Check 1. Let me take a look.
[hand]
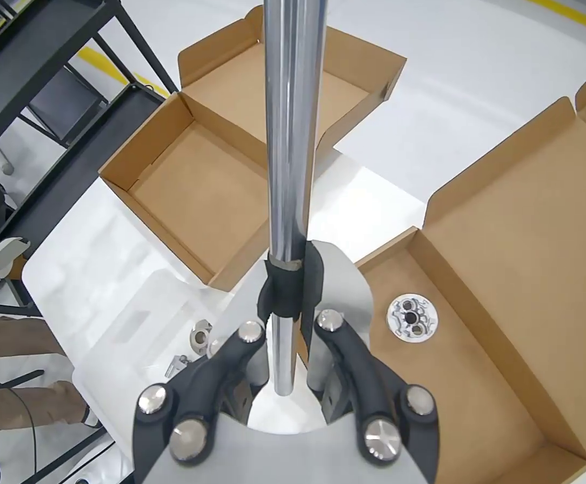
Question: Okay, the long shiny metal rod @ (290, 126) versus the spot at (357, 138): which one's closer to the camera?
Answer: the long shiny metal rod @ (290, 126)

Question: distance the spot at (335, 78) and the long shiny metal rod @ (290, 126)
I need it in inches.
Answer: about 18.9 inches

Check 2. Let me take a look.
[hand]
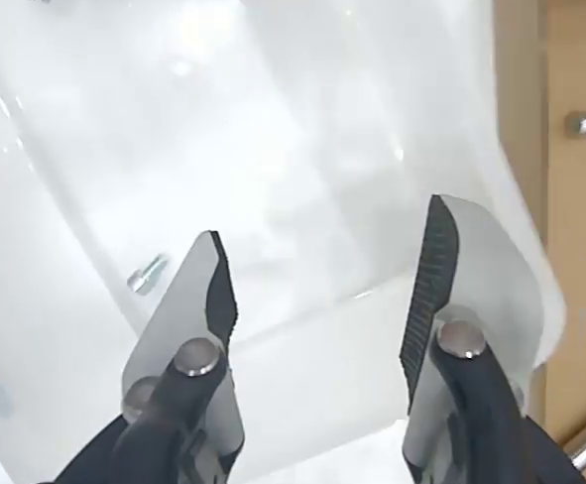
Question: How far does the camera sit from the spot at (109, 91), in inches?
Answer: about 9.4 inches

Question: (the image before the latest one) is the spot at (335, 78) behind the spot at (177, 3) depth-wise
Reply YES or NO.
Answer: NO

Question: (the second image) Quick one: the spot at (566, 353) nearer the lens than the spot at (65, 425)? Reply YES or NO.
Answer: YES

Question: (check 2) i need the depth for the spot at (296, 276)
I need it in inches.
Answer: about 10.0 inches

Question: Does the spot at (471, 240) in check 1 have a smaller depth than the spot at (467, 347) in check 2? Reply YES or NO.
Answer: NO

